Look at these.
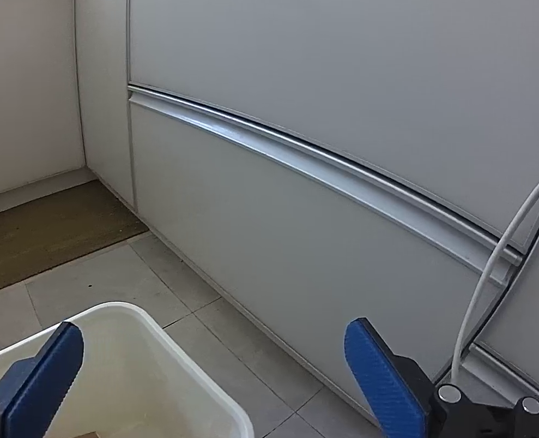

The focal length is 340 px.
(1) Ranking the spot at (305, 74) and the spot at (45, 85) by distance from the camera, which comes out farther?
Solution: The spot at (45, 85)
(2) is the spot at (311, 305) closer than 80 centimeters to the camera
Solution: Yes
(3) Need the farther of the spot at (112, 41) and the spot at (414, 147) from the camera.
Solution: The spot at (112, 41)
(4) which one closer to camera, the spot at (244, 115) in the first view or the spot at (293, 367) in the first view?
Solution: The spot at (244, 115) in the first view
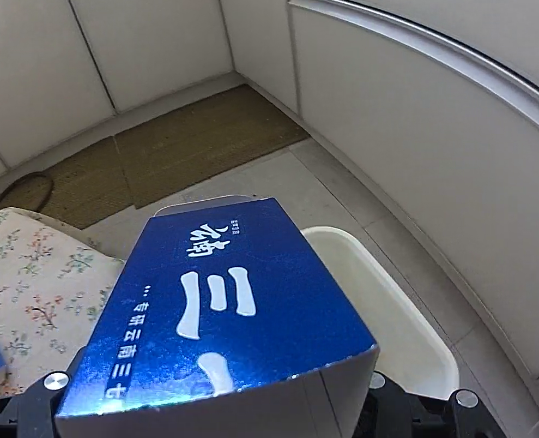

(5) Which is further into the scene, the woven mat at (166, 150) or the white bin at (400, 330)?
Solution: The woven mat
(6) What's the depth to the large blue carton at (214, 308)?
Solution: 7.2 centimeters
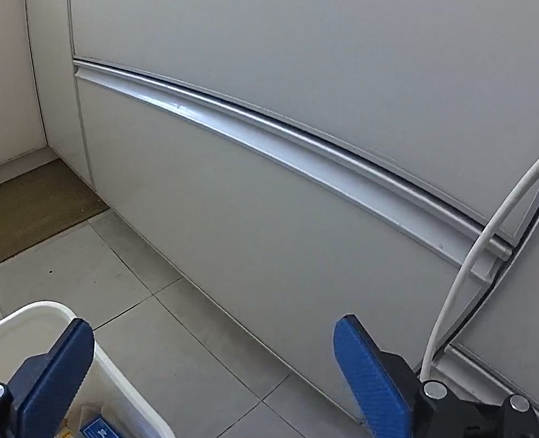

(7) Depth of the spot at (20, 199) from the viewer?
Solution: 79.0 centimeters
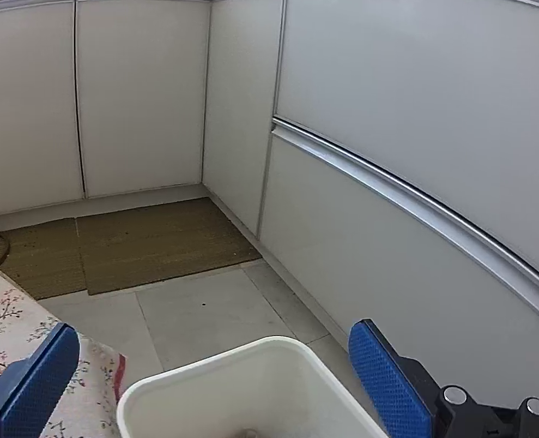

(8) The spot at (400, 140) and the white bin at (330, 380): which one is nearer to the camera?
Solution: The white bin at (330, 380)
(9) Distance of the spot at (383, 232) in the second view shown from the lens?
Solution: 65.8 centimeters
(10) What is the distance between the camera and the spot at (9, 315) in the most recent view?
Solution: 32.4 centimeters
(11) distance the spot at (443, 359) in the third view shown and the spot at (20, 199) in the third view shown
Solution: 105.1 centimeters
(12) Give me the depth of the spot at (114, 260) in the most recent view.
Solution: 84.2 centimeters
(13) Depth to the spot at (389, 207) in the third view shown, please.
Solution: 25.5 centimeters
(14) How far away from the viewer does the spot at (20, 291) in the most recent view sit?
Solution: 36.6 centimeters
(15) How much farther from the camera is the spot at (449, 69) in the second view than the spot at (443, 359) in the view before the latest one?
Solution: 7.6 centimeters
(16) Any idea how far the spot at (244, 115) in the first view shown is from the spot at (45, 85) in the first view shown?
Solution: 75.2 centimeters
